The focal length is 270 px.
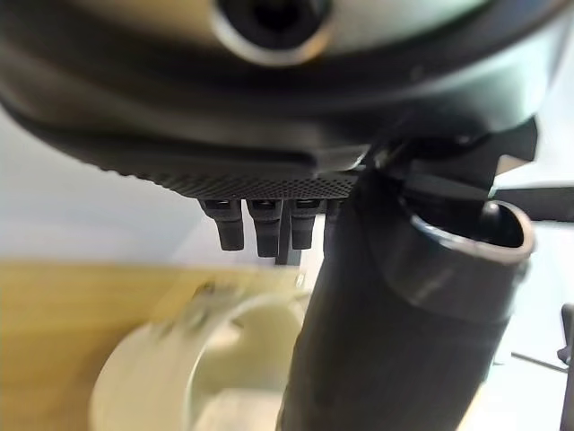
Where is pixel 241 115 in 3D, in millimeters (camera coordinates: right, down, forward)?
(-11, -21, 51)

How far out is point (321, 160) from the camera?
0.199 feet

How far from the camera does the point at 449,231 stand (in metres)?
0.063

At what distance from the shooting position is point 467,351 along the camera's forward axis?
0.059m

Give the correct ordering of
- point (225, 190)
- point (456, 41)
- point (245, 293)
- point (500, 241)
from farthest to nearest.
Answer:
point (245, 293), point (225, 190), point (500, 241), point (456, 41)

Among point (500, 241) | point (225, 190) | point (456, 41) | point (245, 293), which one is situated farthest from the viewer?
point (245, 293)

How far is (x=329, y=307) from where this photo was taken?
6.9 centimetres

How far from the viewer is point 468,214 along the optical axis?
0.203ft

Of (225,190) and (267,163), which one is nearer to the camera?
(267,163)

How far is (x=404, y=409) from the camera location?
0.223 feet

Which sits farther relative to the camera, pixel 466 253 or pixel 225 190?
pixel 225 190

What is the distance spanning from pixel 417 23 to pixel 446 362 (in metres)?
0.065

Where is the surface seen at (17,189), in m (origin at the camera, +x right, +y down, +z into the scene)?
(-0.172, -0.022, 0.162)

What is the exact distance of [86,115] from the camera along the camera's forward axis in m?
0.052

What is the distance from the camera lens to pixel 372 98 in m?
0.049

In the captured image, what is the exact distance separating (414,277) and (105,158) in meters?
0.072

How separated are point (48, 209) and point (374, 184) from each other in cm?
20.9

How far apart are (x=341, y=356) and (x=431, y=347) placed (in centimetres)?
2.1

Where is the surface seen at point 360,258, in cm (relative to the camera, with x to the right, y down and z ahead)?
(1.3, 0.7, 6.2)

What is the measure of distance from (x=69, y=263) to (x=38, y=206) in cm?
4.0

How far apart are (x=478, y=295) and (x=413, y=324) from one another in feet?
0.046

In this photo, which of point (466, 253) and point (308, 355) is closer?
point (466, 253)

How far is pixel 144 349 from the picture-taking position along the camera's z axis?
14.1cm
